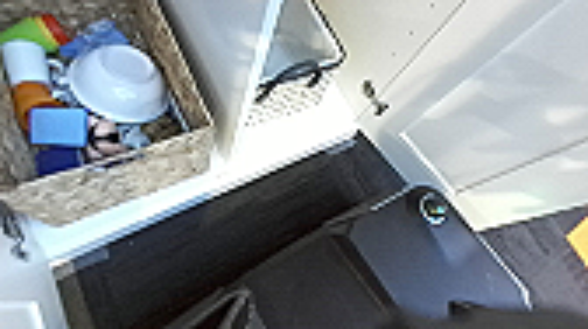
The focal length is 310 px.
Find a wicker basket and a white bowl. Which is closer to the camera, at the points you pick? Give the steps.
Wicker basket: pixel (61, 197), depth ≈ 48.0 cm
White bowl: pixel (113, 82), depth ≈ 59.1 cm
Comparison: 48.0 < 59.1
Answer: wicker basket
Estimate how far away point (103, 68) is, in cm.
58.0
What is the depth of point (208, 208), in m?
0.76
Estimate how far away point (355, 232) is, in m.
0.56
